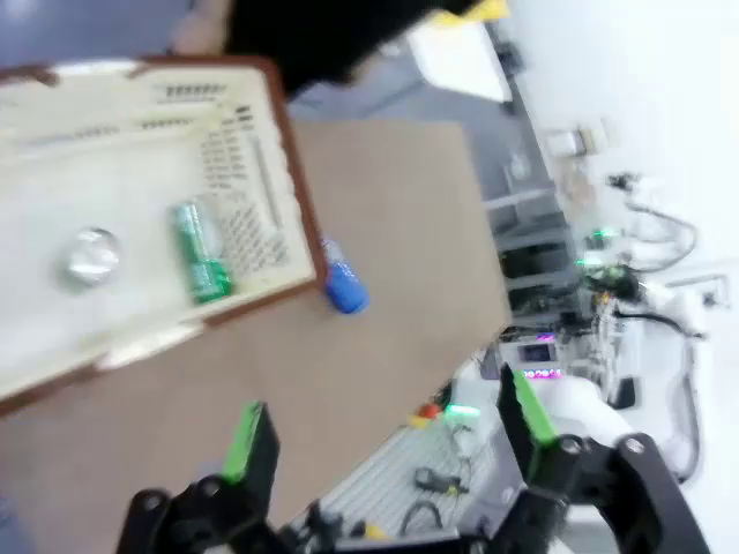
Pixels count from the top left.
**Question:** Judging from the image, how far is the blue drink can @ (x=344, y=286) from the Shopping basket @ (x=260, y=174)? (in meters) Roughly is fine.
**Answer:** ~0.26 meters

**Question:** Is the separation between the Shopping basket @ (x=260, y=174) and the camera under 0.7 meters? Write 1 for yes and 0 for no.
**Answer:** 1

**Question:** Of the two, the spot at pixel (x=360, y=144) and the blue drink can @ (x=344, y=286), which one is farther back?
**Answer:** The spot at pixel (x=360, y=144)

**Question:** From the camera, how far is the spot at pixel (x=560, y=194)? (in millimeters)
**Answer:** ~2354 millimeters

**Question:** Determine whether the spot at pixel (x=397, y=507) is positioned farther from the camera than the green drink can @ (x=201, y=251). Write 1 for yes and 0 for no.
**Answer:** 1

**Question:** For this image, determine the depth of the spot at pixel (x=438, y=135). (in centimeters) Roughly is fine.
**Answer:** ~100 centimeters

